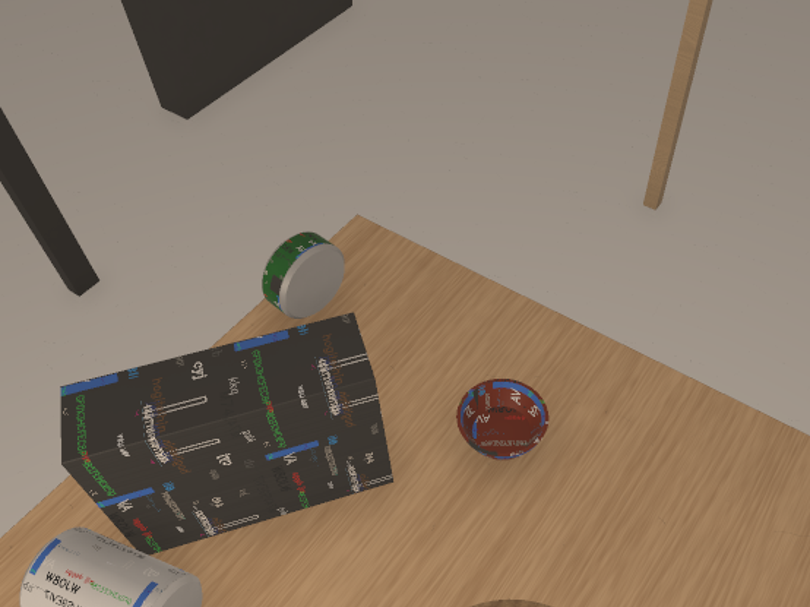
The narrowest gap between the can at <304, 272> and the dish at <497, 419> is 195 millimetres.
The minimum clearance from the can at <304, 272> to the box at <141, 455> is 130 millimetres.
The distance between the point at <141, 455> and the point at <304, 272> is 267 millimetres.
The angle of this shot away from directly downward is 41 deg.
